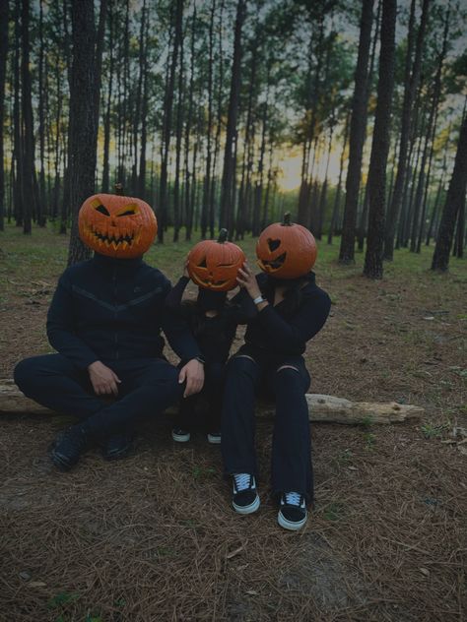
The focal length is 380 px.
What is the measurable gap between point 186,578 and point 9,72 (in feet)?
95.3

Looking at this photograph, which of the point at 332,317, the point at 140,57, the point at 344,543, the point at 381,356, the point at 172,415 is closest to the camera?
the point at 344,543

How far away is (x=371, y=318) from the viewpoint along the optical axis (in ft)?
24.0

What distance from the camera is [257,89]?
24828mm

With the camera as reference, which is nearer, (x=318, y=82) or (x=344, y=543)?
(x=344, y=543)

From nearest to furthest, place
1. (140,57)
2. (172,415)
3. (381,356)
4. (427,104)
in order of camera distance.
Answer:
(172,415)
(381,356)
(140,57)
(427,104)

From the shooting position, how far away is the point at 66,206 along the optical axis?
74.2 feet

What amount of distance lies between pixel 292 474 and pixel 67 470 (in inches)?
60.1

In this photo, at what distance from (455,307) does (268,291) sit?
6.83m

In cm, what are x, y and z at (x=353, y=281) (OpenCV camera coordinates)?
(340, -83, 1088)

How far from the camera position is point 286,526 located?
87.4 inches

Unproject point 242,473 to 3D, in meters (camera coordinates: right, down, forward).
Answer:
(0.06, 1.04, 2.43)

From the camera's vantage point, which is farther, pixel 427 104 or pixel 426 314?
pixel 427 104

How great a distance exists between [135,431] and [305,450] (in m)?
1.42

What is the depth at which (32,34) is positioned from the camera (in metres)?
19.2

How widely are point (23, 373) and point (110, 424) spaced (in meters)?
0.74

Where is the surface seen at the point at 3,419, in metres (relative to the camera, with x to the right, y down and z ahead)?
(-1.90, 0.90, 3.17)

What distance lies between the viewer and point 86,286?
2971 mm

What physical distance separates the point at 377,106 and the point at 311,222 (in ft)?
71.4

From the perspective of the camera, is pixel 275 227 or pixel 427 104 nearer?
pixel 275 227

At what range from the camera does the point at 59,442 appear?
2.75 metres

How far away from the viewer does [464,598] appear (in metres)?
1.85

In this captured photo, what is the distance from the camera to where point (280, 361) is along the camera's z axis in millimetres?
2926
